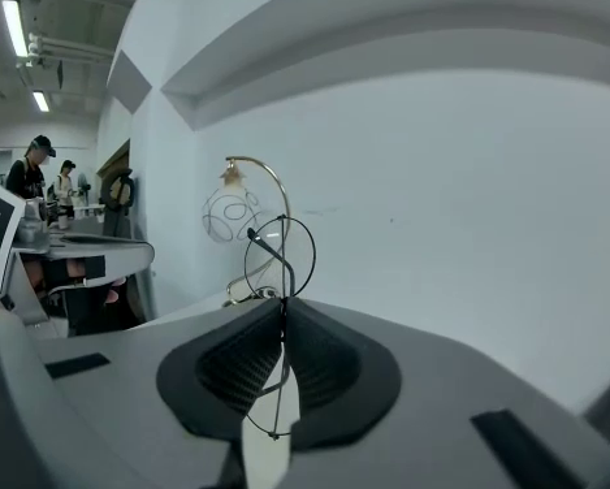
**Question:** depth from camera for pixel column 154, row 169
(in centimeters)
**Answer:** 56.3

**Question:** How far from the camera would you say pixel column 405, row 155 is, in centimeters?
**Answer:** 31.9

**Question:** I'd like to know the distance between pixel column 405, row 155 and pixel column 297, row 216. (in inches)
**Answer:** 10.8

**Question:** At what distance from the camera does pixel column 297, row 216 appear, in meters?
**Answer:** 0.473

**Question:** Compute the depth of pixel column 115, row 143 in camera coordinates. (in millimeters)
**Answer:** 1162

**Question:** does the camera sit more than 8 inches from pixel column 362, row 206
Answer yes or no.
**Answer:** yes

